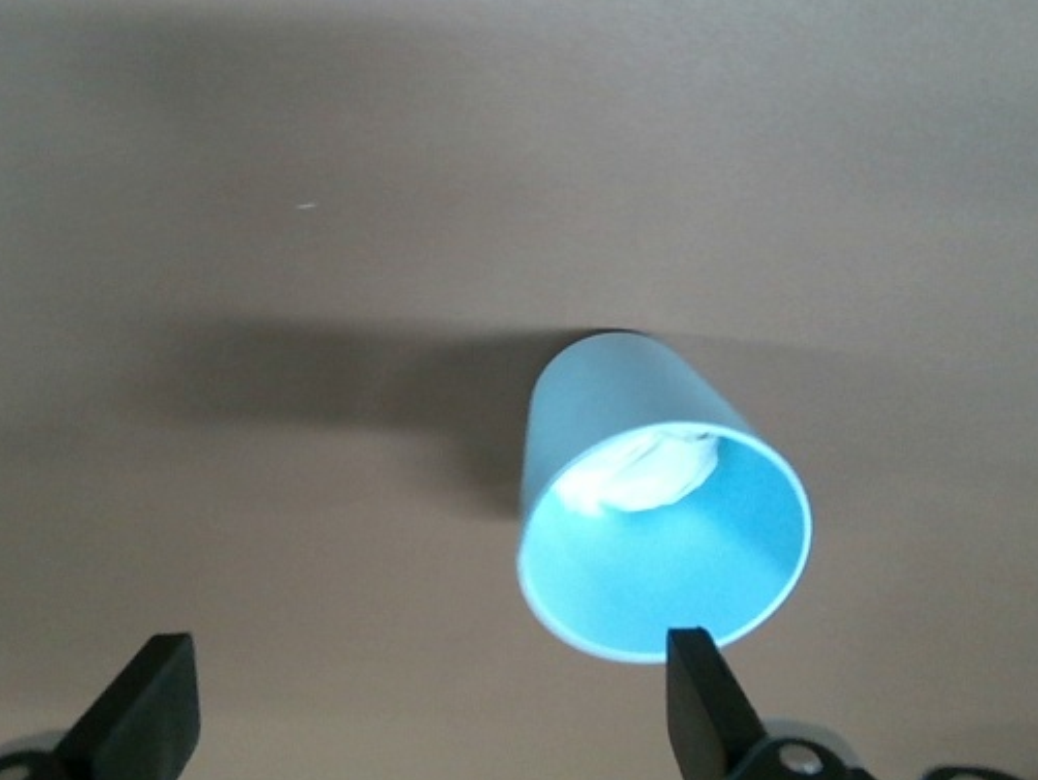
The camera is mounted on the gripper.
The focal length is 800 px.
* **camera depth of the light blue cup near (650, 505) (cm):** 26
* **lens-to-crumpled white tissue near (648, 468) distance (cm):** 26
